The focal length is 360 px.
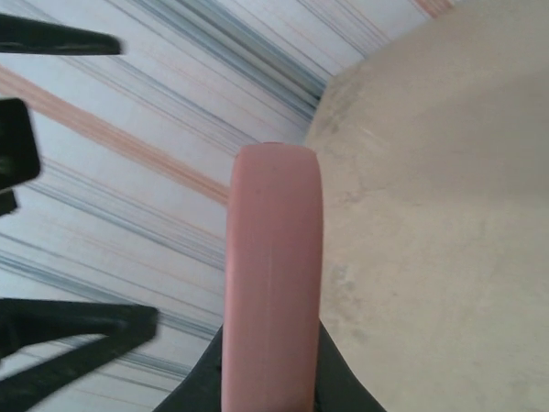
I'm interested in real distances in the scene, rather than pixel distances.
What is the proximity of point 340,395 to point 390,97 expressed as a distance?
461mm

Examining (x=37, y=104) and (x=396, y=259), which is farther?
(x=37, y=104)

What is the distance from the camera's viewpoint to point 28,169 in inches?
6.95

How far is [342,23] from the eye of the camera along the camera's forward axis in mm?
531

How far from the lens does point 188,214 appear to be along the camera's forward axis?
0.605 meters

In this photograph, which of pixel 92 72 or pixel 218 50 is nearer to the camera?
pixel 92 72

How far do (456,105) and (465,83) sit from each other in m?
0.025

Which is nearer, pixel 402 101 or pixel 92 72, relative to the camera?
pixel 402 101

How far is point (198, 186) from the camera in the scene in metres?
0.614

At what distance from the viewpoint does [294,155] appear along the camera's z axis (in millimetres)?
61

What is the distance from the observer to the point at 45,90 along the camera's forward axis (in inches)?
20.24

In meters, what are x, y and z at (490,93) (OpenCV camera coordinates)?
(0.197, -0.103, 0.329)

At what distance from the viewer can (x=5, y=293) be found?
48.7cm

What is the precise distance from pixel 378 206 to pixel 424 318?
137 millimetres

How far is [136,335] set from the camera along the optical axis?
13.0 centimetres

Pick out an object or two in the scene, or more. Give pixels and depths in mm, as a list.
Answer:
- pink flexible phone case (272,277): 53 mm

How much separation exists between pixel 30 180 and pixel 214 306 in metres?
0.479

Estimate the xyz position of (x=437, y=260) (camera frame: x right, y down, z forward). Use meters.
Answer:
(0.134, 0.044, 0.298)
